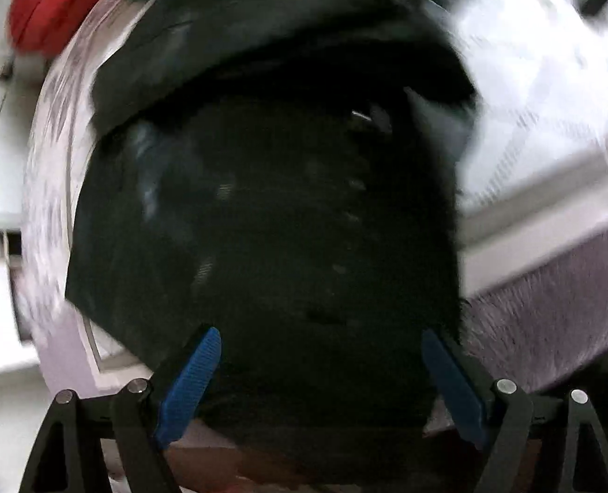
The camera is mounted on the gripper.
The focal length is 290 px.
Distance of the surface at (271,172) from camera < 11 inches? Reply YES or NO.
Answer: YES
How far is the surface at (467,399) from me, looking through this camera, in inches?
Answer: Close to 2.6 inches.
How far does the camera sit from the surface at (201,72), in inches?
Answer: About 8.4 inches from the camera.
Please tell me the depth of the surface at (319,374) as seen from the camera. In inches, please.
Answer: Looks like 6.6 inches.
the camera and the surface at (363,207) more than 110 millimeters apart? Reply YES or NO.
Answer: YES
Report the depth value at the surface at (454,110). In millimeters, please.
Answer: 140 millimeters, roughly.
